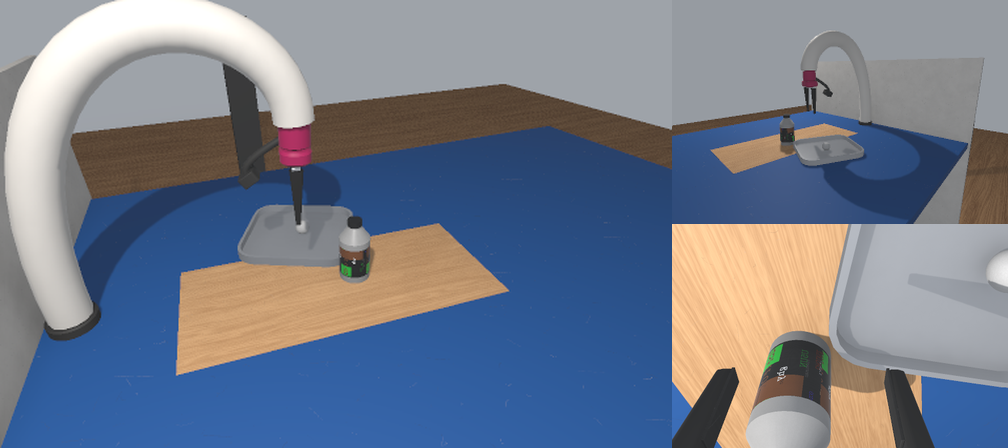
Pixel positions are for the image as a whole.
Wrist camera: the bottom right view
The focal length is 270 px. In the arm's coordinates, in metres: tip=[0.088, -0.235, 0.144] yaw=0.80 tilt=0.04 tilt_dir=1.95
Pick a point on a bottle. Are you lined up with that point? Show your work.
Bottle: at (792, 404)
Going straight down, the gripper lands at: (821, 253)
Error right in the picture ≈ -0.020 m
Error up in the picture ≈ -0.082 m
Picture right, in the arm's axes = (cos(yaw), sin(yaw)) = (cos(0.80), sin(0.80)) = (0.697, 0.717)
Picture up, in the arm's axes = (-sin(yaw), cos(yaw)) = (-0.717, 0.697)
Move = error right × picture right + error up × picture up = -0.020 × (0.697, 0.717) + (-0.082) × (-0.717, 0.697) = (0.045, -0.071) m
New position = tip + move = (0.088, -0.235) + (0.045, -0.071) = (0.133, -0.306) m
Distance to move = √(0.045² + (-0.071)²) = 0.084 m
Lined up (within 0.02 m)? 0.084 ≥ 0.02, so no
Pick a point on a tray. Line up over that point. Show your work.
Tray: at (939, 274)
Going straight down, the gripper lands at: (821, 253)
Error right in the picture ≈ 0.103 m
Error up in the picture ≈ -0.017 m
Picture right, in the arm's axes = (cos(yaw), sin(yaw)) = (cos(0.80), sin(0.80)) = (0.697, 0.717)
Picture up, in the arm's axes = (-sin(yaw), cos(yaw)) = (-0.717, 0.697)
Move = error right × picture right + error up × picture up = 0.103 × (0.697, 0.717) + (-0.017) × (-0.717, 0.697) = (0.084, 0.062) m
New position = tip + move = (0.088, -0.235) + (0.084, 0.062) = (0.172, -0.173) m
Distance to move = √(0.084² + 0.062²) = 0.104 m
Lined up to begin with (within 0.02 m)? 0.104 ≥ 0.02, so no
